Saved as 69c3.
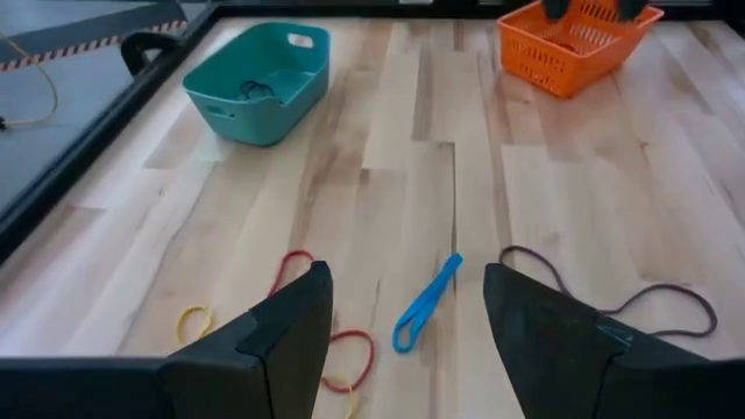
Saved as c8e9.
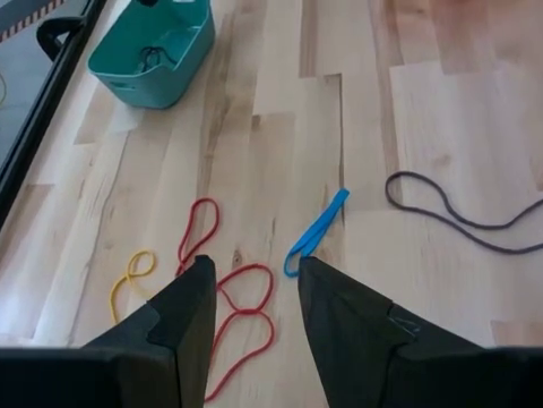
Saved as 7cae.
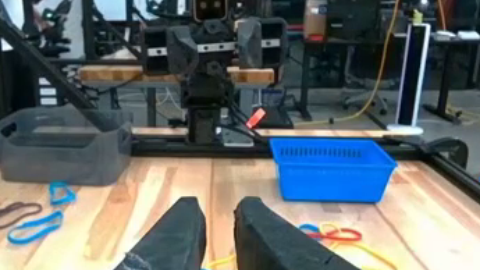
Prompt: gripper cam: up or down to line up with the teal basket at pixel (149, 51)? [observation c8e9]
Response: Up, toward the teal basket at pixel (149, 51).

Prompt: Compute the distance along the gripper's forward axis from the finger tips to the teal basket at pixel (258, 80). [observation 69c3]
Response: The teal basket at pixel (258, 80): 378mm.

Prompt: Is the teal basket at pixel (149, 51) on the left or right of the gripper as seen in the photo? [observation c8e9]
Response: left

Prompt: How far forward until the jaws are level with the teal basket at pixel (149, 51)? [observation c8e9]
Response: Around 410mm to go.

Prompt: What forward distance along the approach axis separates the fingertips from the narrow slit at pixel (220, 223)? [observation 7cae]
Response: The narrow slit at pixel (220, 223) is 376mm ahead.

